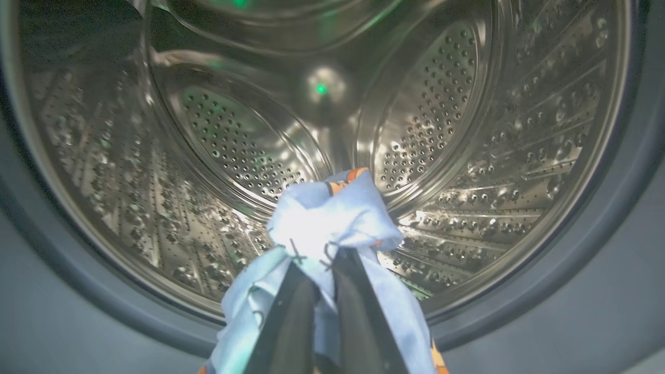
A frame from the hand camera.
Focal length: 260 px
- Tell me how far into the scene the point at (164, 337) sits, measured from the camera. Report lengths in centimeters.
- 16.2 cm
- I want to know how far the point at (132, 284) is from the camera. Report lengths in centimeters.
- 15.8 cm
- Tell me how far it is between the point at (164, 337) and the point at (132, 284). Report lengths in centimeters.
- 4.0 cm
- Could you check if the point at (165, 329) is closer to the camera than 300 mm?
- Yes
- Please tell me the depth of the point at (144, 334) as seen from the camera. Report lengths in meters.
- 0.154 m
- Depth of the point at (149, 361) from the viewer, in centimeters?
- 14.8 cm
